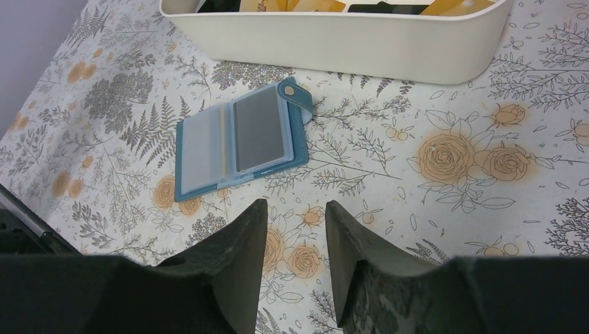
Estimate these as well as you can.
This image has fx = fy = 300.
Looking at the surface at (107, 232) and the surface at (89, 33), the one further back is the surface at (89, 33).
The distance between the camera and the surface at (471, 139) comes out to 23.3 centimeters.
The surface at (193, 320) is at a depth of 5.6 centimeters.
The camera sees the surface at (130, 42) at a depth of 48.8 centimeters.
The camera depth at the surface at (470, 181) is 22.4 centimeters.
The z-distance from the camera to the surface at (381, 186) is 25.0 centimeters.
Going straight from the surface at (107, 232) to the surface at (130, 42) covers 31.5 centimeters.
